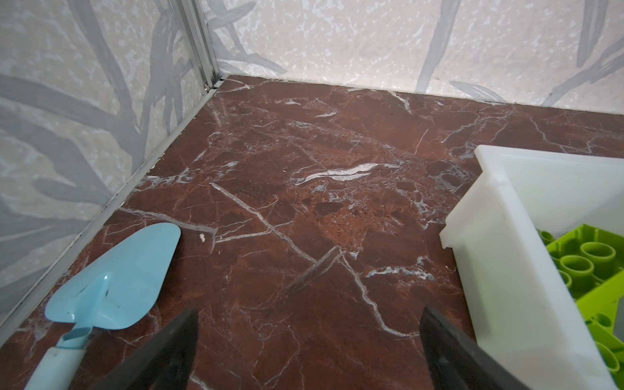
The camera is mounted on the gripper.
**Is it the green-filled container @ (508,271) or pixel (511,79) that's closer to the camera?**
green-filled container @ (508,271)

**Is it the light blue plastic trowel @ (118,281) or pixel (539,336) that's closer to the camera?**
pixel (539,336)

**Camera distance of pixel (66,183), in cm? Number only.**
23.9

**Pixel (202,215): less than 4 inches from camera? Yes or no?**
no

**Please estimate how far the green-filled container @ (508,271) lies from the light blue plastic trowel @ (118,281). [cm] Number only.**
24.8

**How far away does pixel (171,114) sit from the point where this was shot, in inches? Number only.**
14.6

